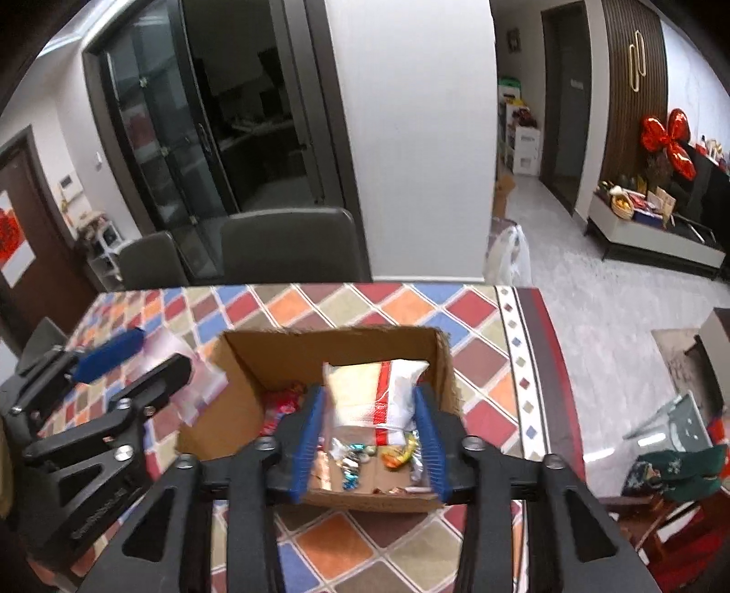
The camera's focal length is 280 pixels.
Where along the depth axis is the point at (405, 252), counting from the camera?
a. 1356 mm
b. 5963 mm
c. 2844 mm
a
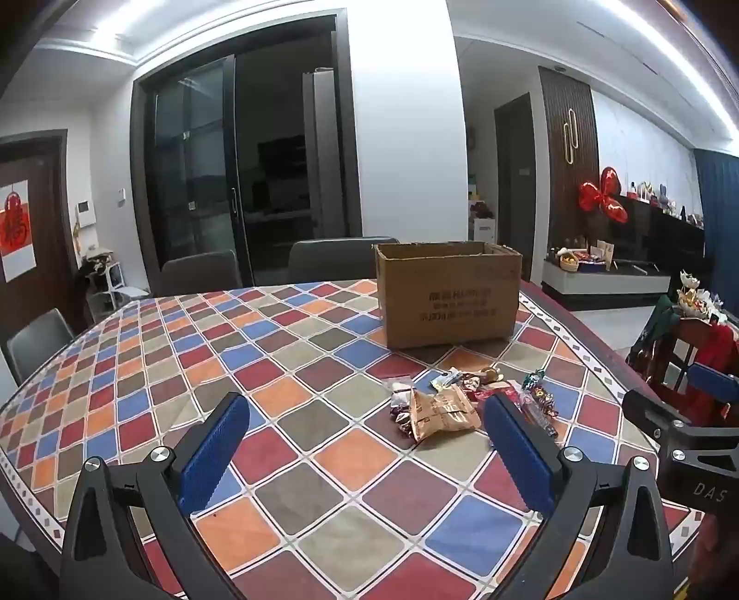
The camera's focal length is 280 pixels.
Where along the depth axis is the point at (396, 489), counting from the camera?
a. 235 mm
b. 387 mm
a
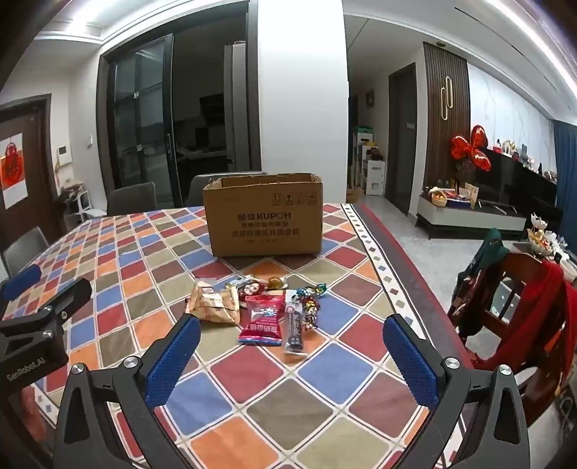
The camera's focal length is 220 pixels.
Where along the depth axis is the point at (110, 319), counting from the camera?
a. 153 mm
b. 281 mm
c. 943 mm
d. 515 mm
b
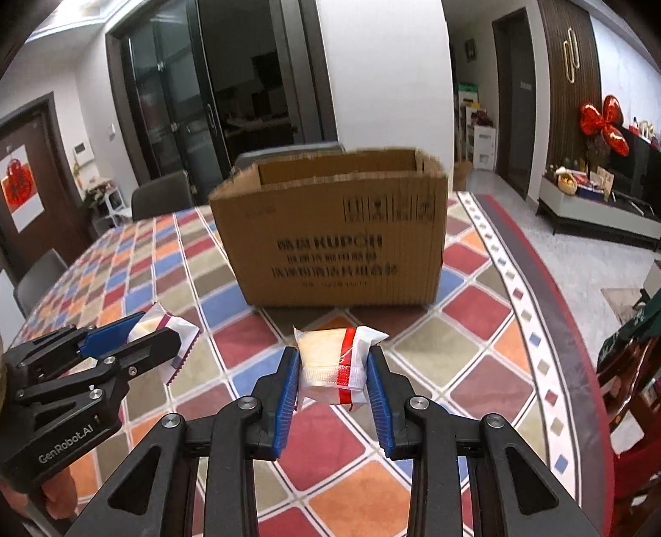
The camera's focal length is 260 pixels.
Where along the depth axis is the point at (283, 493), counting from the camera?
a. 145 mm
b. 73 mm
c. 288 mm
a
